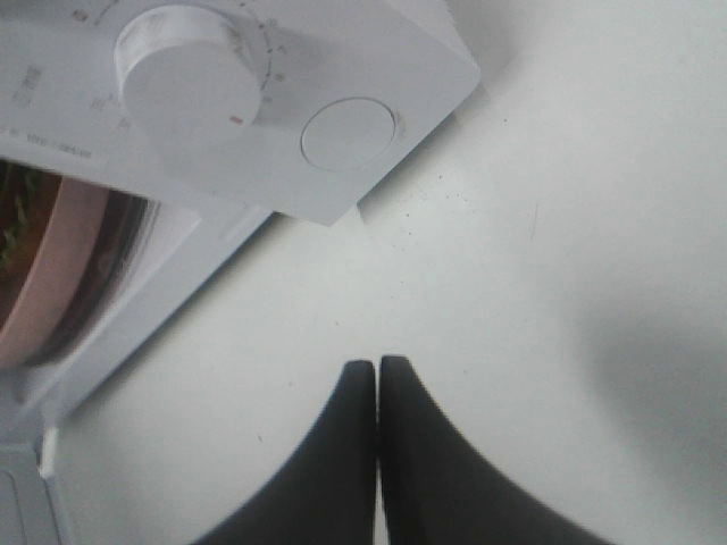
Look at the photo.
Question: Compare the depth of the spot at pixel (165, 165) and the spot at pixel (160, 350). Which is farther?
Answer: the spot at pixel (160, 350)

Question: Estimate the real-world distance between the spot at pixel (519, 502) and the spot at pixel (165, 165).
Answer: 0.159 m

Question: The spot at pixel (408, 279) is how far from the camera?
Answer: 0.228 m

Question: Camera distance of the spot at pixel (240, 61)?
Answer: 0.150 m

Question: If you stretched a string from the spot at pixel (556, 147) straight to the spot at pixel (519, 420), how long would it be?
Answer: 0.093 m

Question: which is nearer, the spot at pixel (556, 147) or the spot at pixel (519, 502)
Answer: the spot at pixel (519, 502)

Question: How far back from the lens is the spot at pixel (519, 420)?
Answer: 0.181 m

